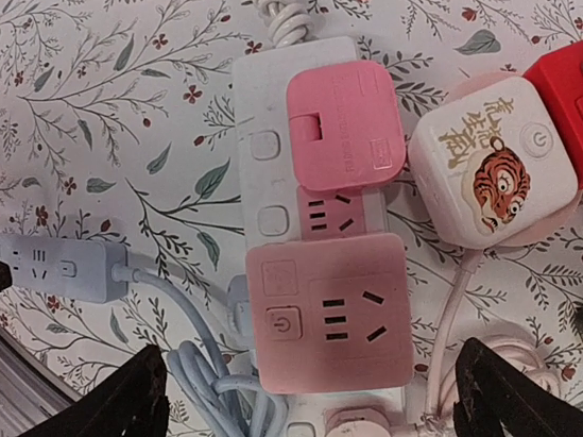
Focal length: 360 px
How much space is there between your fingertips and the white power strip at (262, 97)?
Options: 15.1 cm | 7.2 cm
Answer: 15.1 cm
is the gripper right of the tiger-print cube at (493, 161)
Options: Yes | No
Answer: No
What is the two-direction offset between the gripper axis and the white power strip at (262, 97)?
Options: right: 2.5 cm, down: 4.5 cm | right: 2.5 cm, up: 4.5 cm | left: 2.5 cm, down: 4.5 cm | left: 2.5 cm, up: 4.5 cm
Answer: left: 2.5 cm, up: 4.5 cm
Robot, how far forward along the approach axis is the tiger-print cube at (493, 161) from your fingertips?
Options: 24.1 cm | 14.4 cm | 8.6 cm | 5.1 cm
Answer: 5.1 cm
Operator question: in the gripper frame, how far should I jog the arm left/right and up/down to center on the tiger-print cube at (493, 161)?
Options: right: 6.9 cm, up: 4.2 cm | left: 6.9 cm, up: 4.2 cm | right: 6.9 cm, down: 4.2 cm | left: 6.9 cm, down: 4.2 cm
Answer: right: 6.9 cm, up: 4.2 cm
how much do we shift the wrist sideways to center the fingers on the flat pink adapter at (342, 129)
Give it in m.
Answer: right: 0.017 m
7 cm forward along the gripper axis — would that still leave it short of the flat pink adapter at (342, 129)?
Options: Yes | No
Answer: Yes
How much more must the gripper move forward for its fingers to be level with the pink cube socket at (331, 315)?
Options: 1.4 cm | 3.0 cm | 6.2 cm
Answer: 3.0 cm
